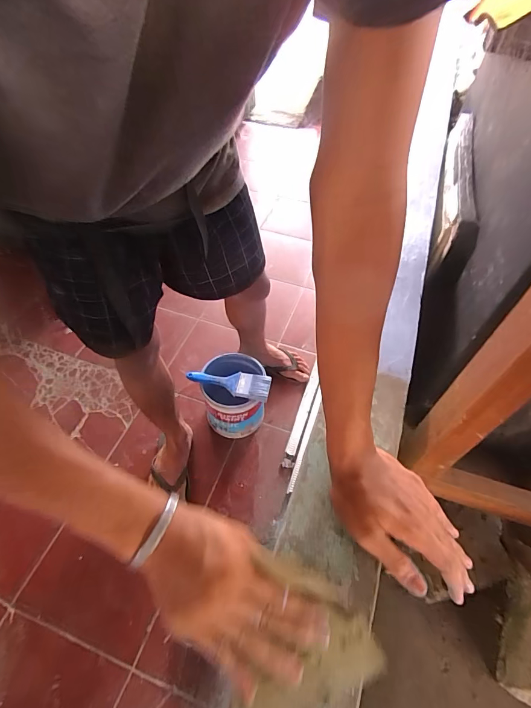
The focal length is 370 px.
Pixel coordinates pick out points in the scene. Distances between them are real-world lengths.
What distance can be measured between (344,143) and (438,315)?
1.586 feet

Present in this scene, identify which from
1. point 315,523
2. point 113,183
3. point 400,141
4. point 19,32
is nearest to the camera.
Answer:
point 19,32

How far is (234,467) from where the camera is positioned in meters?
1.07

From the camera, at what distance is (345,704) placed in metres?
0.29

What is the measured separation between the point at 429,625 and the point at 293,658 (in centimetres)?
42.8

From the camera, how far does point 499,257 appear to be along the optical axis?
0.49 meters

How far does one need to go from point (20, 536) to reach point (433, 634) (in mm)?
994

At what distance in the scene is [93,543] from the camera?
0.94 meters

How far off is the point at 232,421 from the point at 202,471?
18.3 centimetres

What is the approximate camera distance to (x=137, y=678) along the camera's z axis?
78.8 centimetres

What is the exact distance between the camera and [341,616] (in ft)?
1.04

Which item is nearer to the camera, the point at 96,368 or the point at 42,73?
the point at 42,73

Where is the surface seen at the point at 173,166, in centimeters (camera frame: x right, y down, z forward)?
(-7.4, -15.1, 29.5)

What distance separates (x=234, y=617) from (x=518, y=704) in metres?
0.55

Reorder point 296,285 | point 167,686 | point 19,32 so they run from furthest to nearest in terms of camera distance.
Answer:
point 296,285
point 167,686
point 19,32

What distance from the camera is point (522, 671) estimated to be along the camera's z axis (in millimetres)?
510

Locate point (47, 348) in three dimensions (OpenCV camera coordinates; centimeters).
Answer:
(-79.3, -1.9, 133.2)

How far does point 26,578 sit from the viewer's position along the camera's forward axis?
0.91 meters

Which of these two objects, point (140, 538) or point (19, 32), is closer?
point (19, 32)

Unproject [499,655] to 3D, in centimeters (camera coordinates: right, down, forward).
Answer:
(36.2, 46.7, 56.6)

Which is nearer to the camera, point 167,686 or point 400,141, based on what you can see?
point 400,141

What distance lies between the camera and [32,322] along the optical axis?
141.6 centimetres

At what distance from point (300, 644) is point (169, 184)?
41.0cm
